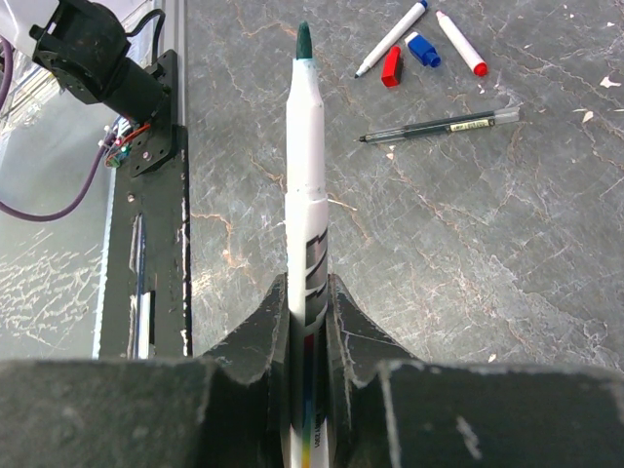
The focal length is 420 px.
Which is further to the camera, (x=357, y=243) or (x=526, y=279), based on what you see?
(x=357, y=243)

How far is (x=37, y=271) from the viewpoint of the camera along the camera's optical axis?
0.546 meters

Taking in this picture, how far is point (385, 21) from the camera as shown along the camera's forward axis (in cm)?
38.4

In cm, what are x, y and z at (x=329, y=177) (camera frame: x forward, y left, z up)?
(34.7, -1.4, 4.6)

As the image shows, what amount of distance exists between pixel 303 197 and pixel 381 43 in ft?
1.043

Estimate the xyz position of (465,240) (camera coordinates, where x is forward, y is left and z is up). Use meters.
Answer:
(0.265, -0.097, -0.004)

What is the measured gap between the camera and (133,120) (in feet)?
1.686

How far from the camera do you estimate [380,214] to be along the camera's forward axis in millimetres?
306

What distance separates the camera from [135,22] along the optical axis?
706mm

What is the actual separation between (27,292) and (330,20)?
1.616 ft

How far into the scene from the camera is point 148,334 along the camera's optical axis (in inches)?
15.29

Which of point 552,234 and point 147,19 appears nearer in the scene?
point 552,234

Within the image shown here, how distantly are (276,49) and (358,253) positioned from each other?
27.5 cm

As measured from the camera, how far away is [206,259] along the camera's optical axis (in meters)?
0.387

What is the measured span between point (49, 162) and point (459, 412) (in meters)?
0.778

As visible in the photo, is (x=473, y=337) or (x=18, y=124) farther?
(x=18, y=124)

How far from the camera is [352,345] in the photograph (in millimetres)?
86

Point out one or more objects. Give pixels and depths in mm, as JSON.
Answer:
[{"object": "blue cap", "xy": [422, 49], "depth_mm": 331}, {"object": "red cap", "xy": [391, 66], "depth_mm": 342}, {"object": "green-tipped pen", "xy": [305, 146], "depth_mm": 90}]
